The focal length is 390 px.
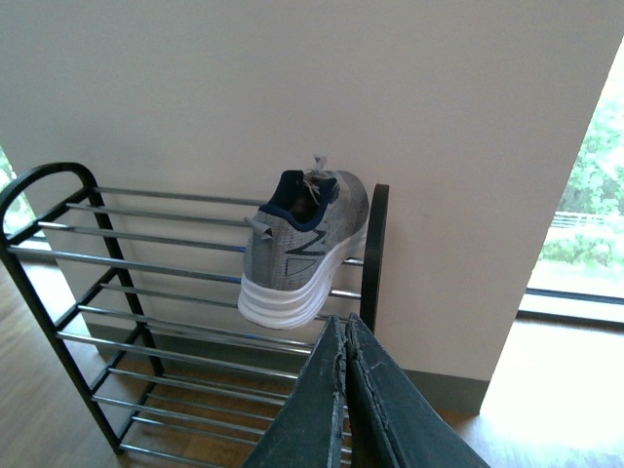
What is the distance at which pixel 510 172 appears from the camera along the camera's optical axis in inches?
20.50

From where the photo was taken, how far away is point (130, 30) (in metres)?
0.504

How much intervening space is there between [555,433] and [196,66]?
98.1 centimetres

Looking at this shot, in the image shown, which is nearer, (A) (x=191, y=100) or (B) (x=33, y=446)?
(A) (x=191, y=100)

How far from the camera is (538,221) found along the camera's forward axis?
0.556m

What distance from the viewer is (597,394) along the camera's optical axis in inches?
35.82

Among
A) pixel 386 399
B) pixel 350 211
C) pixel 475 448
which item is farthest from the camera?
pixel 475 448

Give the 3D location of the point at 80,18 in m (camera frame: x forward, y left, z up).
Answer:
(0.506, 0.305, 0.291)

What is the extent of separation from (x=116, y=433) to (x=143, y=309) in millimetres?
263

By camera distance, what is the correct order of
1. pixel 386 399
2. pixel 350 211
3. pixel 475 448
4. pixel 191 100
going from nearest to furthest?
pixel 386 399, pixel 350 211, pixel 191 100, pixel 475 448

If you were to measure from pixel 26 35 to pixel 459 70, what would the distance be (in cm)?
58.1

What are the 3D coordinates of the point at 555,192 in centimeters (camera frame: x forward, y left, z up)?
(52.6, -33.2, 6.3)

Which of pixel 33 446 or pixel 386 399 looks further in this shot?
pixel 33 446

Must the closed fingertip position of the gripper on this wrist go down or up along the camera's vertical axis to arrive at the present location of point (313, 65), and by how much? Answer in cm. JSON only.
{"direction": "up", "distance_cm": 24.0}

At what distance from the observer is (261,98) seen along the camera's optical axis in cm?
52.2

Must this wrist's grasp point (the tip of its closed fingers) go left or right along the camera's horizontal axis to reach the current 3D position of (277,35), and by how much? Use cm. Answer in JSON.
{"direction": "left", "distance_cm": 5.0}

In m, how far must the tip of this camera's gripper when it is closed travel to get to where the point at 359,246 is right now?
0.362

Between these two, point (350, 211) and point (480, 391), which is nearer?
point (350, 211)

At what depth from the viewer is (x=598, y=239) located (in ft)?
3.536

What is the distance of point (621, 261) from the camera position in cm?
110.3

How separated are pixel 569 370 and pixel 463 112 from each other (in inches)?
32.63

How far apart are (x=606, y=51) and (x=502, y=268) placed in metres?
0.316

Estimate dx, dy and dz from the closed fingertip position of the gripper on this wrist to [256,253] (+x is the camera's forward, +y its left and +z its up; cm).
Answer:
(22.2, 5.3, 1.1)

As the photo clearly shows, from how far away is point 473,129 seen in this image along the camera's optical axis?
497 mm

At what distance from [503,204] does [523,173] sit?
51 mm

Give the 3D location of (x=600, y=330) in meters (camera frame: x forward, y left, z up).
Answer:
(1.102, -0.826, -0.262)

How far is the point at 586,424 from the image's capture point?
840 mm
